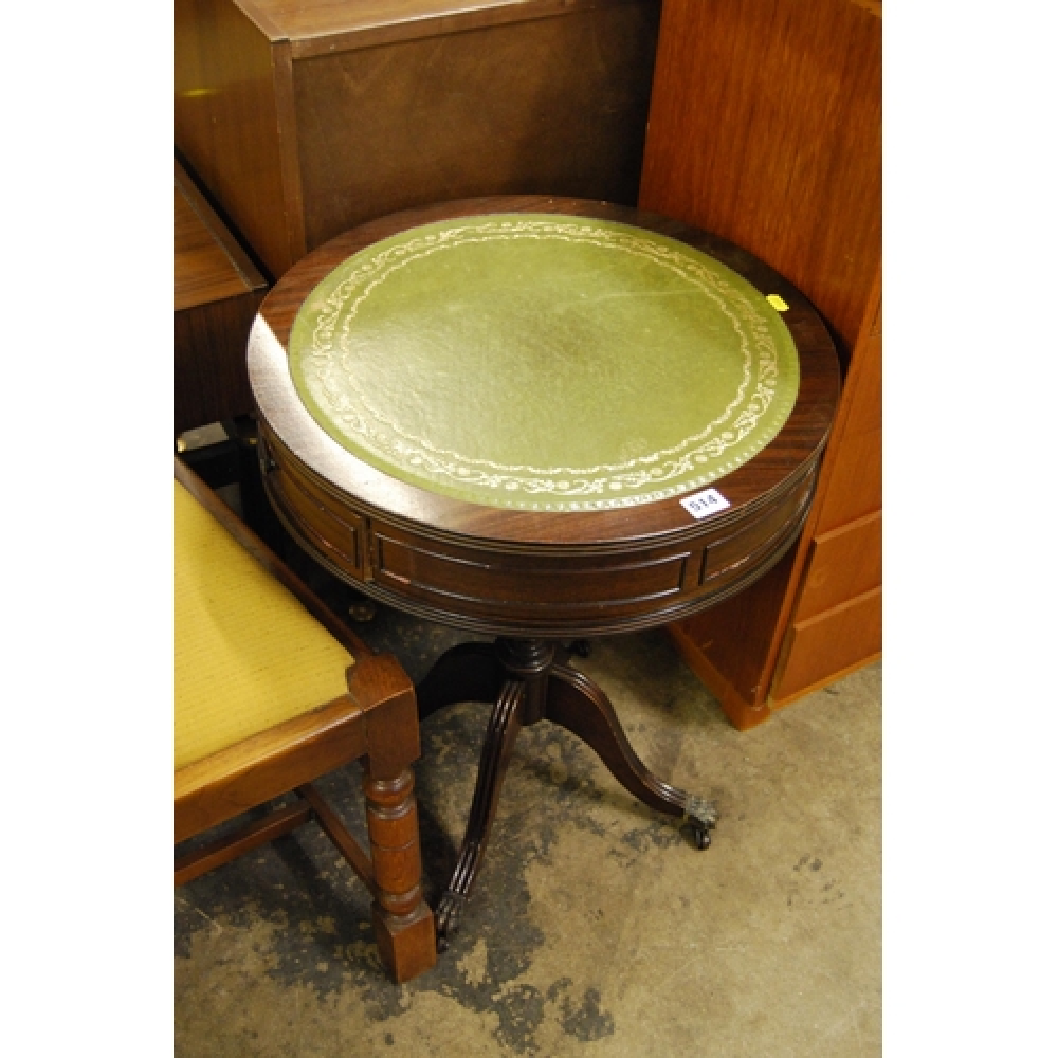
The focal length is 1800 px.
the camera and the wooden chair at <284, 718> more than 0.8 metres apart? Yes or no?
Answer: yes
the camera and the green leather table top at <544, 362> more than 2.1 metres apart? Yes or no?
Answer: no
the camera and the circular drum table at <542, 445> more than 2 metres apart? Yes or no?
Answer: no
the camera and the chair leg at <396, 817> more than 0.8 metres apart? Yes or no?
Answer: yes
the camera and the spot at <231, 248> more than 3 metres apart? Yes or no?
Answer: no
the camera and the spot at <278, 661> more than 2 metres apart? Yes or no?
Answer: no
